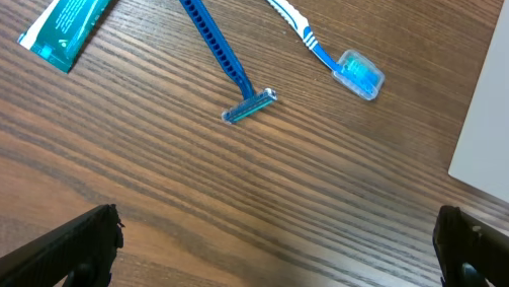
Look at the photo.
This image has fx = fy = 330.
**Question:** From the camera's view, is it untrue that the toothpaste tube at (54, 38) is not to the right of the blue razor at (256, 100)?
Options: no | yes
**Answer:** no

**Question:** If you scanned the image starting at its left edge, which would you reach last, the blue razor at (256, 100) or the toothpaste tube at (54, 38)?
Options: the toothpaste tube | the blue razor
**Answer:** the blue razor

